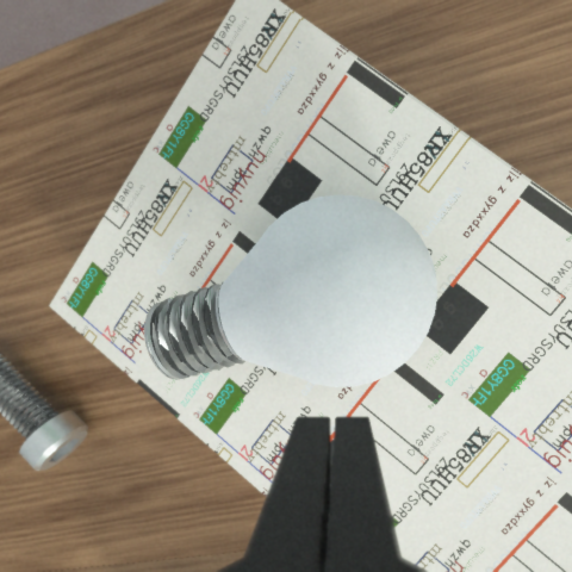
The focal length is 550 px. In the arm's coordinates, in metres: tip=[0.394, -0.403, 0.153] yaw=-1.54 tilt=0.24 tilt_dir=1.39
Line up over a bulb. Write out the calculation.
Bulb: pixel (308, 300)
Where the gripper would land: (395, 374)
Offset right in the image ≈ -0.013 m
Offset up in the image ≈ 0.030 m
Image right, in the arm's axes = (cos(yaw), sin(yaw)) = (cos(-1.54), sin(-1.54)) = (0.031, -1.000)
Image up, in the arm's axes = (-sin(yaw), cos(yaw)) = (1.000, 0.031)
Move = offset right × image right + offset up × image up = -0.013 × (0.031, -1.000) + 0.030 × (1.000, 0.031) = (0.030, 0.014) m
Target = tip + move = (0.394, -0.403) + (0.030, 0.014) = (0.424, -0.389) m
Distance to move = √(0.030² + 0.014²) = 0.033 m
Lined up to begin with (within 0.02 m)? 0.033 ≥ 0.02, so no
